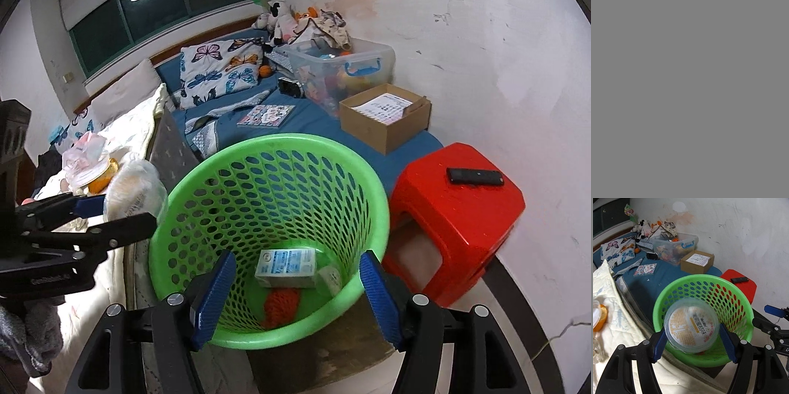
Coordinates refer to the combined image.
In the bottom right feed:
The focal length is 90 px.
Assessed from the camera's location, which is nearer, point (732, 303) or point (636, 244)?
point (732, 303)

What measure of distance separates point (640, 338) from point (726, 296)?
289mm

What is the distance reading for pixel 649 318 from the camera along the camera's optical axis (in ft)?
1.61

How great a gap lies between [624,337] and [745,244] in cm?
83.1

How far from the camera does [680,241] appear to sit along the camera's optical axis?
0.66m

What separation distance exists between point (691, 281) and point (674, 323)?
22.5 cm

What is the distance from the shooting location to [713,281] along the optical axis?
1.015ft

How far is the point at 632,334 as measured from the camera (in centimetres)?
13.5

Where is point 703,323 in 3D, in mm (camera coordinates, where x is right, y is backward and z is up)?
(14, -102, -31)

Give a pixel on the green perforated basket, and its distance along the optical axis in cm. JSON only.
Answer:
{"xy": [733, 290], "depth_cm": 27.9}

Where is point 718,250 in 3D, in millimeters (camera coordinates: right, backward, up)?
(244, -736, 407)

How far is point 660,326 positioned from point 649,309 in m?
0.39

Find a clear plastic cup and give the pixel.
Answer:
(692, 326)

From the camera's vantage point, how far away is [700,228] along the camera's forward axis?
700 millimetres

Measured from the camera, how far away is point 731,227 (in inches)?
20.65

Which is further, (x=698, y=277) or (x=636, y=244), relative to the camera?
(x=636, y=244)

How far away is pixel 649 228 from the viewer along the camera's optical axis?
0.97 m

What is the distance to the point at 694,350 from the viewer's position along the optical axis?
0.09 metres

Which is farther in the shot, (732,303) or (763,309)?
(763,309)
